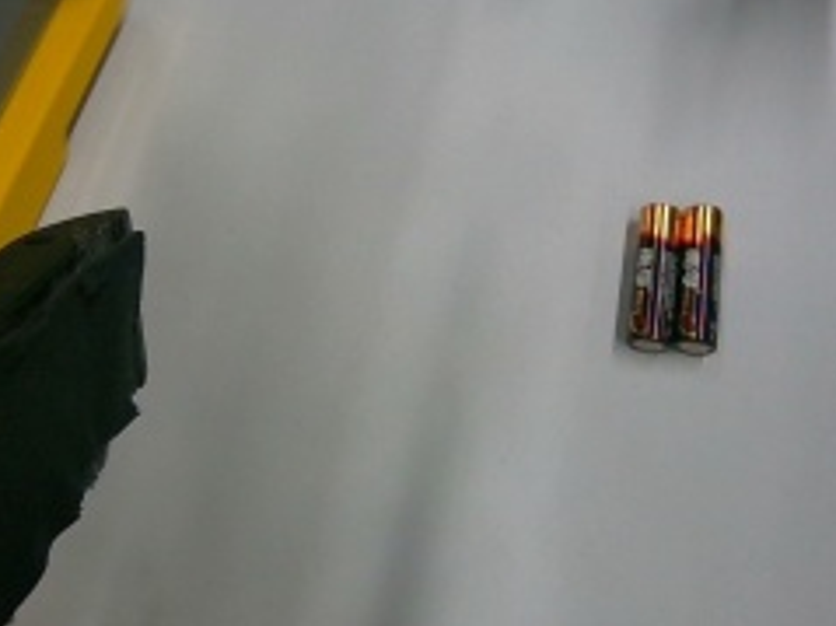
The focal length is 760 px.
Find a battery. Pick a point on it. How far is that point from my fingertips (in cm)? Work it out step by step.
Where the fingertips would meet: at (491, 267), depth ~ 11.4 cm
Battery: at (697, 225), depth ~ 25.6 cm
Forward = object depth - fingertip depth = 25.6 - 11.4 = 14.2 cm
Right of the fingertips ~ 8.2 cm
Down from the fingertips ~ -0.5 cm
Straight-line distance = sqrt(forward**2 + right**2 + down**2) = sqrt(14.2**2 + 8.2**2 + (-0.5)**2) = 16.4 cm
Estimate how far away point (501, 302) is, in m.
0.258
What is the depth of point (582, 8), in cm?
31.2
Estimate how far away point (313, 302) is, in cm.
25.8
